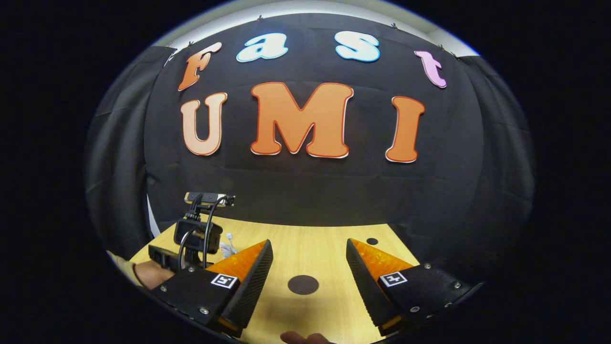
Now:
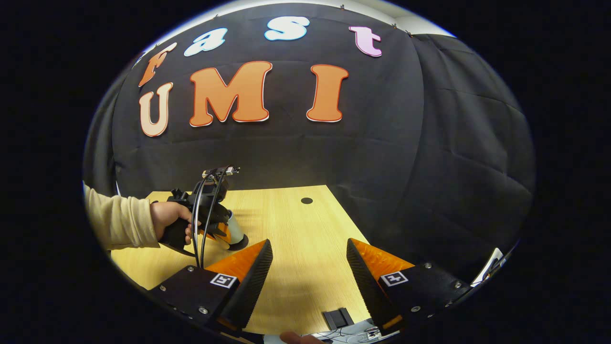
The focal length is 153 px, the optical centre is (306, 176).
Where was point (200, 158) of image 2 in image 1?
[259, 190]
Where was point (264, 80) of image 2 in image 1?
[345, 109]
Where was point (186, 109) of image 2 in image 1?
[246, 130]
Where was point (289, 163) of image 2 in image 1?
[361, 204]
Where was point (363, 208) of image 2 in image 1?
[418, 246]
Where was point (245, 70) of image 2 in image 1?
[322, 93]
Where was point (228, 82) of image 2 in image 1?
[303, 106]
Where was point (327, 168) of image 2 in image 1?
[393, 209]
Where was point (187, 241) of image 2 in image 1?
moved
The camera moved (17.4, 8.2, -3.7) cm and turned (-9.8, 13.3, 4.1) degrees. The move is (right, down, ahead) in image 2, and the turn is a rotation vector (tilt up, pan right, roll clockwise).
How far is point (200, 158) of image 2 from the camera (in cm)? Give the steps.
Same point in image 1: (259, 190)
Lens distortion: too large to triangulate
Estimated depth ≈ 62.1 cm
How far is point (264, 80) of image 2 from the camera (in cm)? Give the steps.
Same point in image 1: (345, 109)
Lens distortion: too large to triangulate
Estimated depth ≈ 49.4 cm
